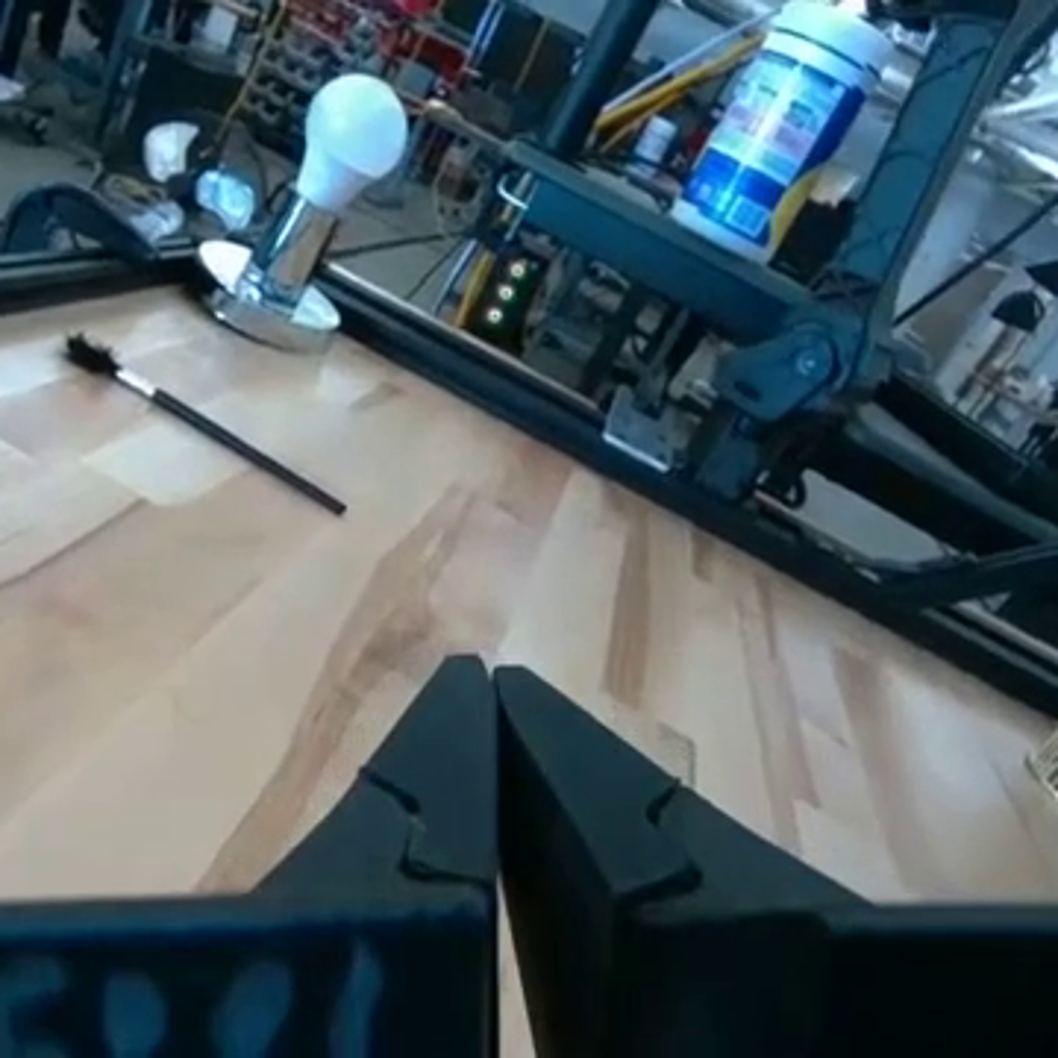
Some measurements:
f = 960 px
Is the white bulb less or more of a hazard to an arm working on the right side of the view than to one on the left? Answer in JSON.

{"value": "less"}

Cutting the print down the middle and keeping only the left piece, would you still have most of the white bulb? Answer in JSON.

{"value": "yes"}

